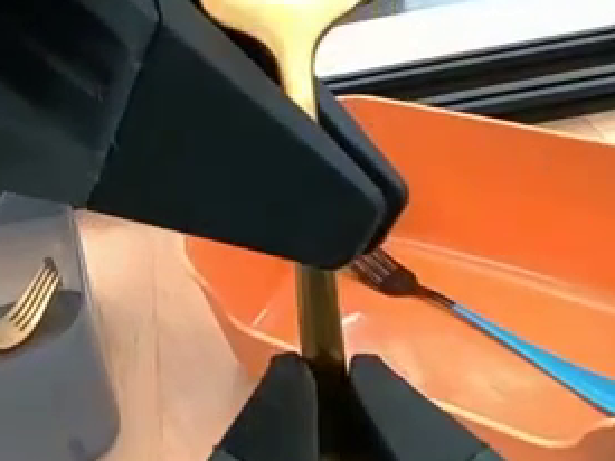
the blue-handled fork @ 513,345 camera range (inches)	13
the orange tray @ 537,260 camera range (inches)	14
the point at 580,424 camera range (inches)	12
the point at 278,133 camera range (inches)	4
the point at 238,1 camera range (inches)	4
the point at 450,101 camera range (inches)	19
